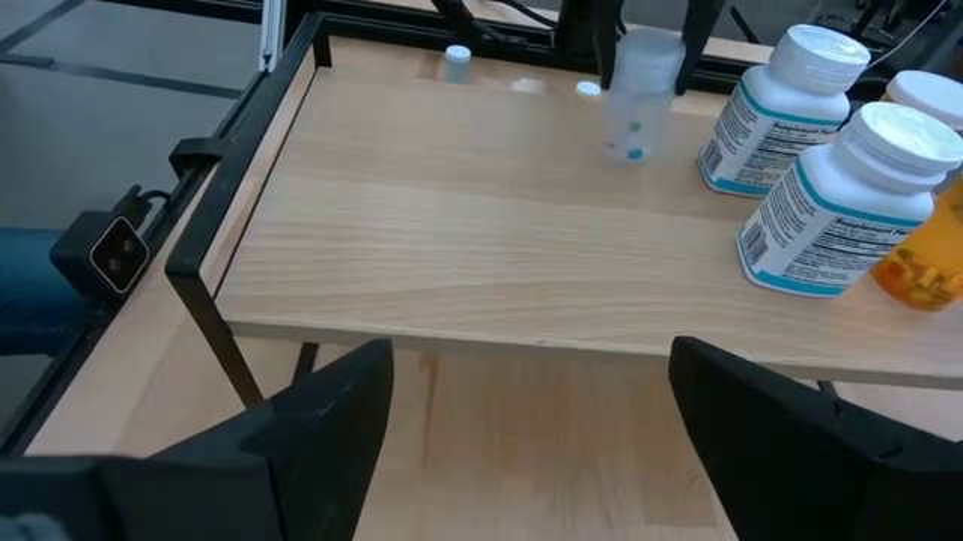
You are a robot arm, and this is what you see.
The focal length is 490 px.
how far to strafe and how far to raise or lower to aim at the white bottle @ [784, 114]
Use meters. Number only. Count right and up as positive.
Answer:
[+0.138, +0.045]
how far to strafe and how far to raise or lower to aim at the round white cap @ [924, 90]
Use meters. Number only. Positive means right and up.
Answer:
[+0.212, +0.056]
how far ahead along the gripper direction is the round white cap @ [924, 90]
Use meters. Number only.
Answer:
0.165
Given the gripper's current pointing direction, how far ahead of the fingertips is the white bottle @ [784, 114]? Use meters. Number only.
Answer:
0.153
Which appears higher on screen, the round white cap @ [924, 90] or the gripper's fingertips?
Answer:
the round white cap @ [924, 90]
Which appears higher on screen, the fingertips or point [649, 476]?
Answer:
the fingertips
